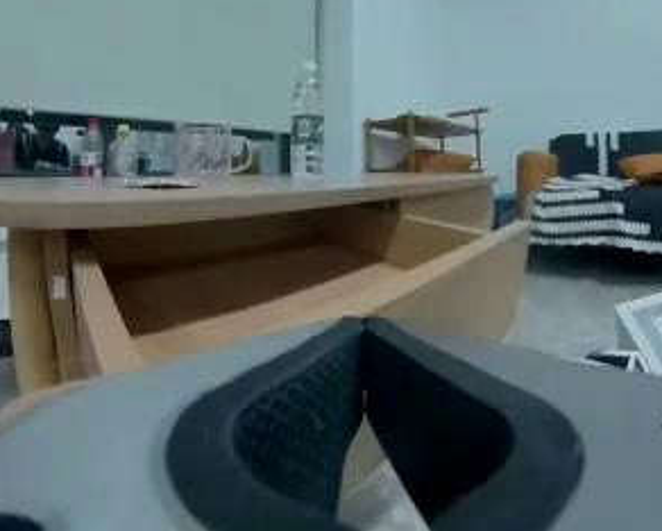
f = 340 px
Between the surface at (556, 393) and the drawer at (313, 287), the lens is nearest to the surface at (556, 393).
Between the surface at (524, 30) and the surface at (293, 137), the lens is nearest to the surface at (293, 137).
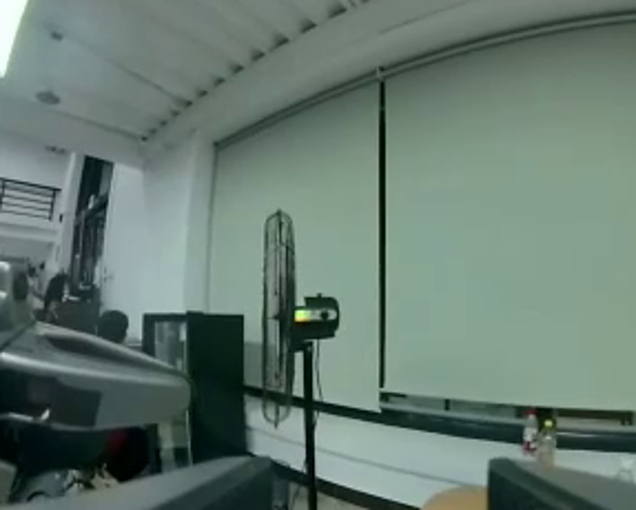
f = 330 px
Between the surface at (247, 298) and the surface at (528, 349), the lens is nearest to the surface at (528, 349).
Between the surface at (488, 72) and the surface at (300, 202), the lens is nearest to the surface at (488, 72).
